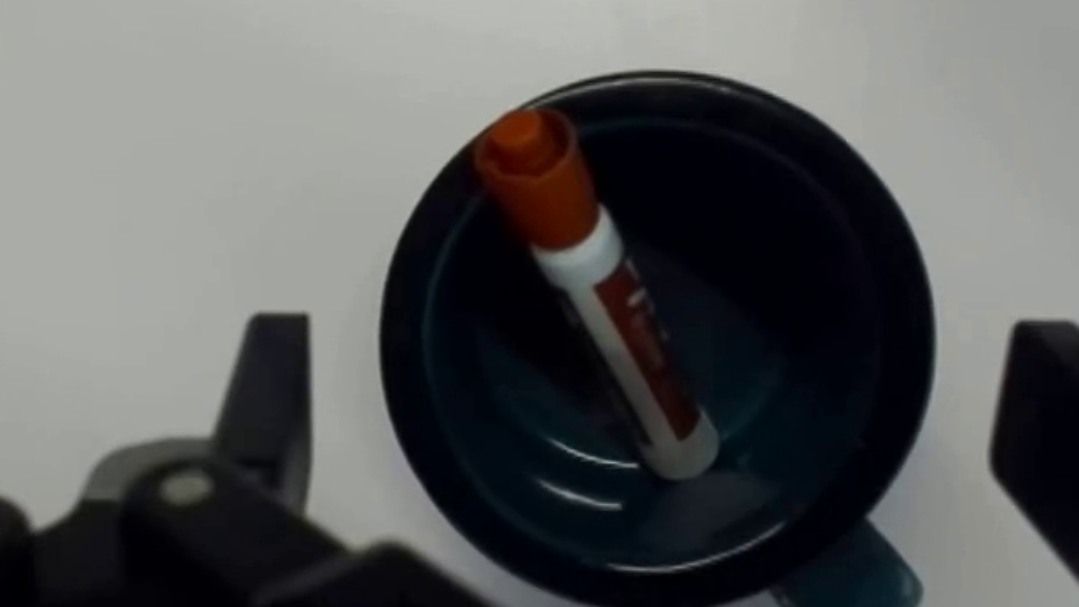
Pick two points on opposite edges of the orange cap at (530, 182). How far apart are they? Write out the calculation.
Physical span ≈ 1.7 cm
Endpoints: (492, 196), (584, 164)
Span in pixels = √((584 - 492)² + (196 - 164)²) = 97 px
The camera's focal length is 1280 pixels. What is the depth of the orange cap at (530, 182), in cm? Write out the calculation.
Distance from the camera = focal length × physical span / span in pixels = 1280 × 1.7 / 97 = 22.4 cm
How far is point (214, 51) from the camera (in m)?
0.344
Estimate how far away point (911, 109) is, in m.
0.323
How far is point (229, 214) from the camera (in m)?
0.342
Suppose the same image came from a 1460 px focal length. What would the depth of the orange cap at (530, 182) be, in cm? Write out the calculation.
Distance from the camera = focal length × physical span / span in pixels = 1460 × 1.7 / 97 = 25.6 cm
